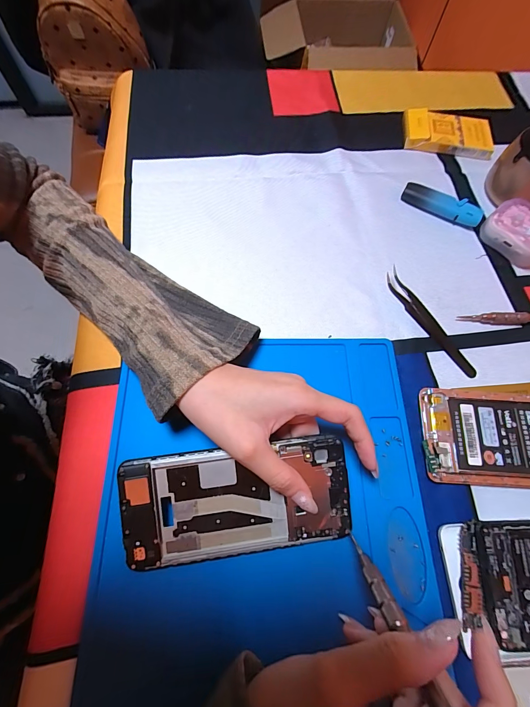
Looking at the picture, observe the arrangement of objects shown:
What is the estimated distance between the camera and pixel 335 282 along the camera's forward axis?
0.31 m

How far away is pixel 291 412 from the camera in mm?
199

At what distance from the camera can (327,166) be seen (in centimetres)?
36.4

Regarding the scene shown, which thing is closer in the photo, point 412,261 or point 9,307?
point 412,261

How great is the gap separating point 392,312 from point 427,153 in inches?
8.92

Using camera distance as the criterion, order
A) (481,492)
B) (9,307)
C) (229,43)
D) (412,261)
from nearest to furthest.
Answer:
(481,492) → (412,261) → (229,43) → (9,307)

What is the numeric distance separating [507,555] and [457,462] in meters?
0.06

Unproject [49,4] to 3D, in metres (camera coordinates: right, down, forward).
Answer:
(-0.400, -0.648, 0.593)

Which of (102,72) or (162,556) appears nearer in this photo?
(162,556)

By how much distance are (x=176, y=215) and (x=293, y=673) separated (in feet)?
1.20

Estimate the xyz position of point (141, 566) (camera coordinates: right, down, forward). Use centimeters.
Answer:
(-8.0, 13.8, 20.8)

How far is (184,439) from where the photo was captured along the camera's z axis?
24.3 cm

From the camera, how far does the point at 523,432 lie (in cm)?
25.2

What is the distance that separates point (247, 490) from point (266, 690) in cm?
9.4

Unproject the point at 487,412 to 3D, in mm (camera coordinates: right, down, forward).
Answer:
(177, 47, 255)

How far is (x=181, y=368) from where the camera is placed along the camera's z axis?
206 mm

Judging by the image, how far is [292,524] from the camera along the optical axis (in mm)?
216

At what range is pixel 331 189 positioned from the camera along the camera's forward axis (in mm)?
351

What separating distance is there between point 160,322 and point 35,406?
0.27 meters

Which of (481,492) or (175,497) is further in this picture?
(481,492)

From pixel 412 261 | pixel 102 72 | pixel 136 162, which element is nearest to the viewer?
pixel 412 261

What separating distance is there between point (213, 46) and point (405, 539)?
1070 millimetres

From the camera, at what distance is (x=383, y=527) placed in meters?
0.23
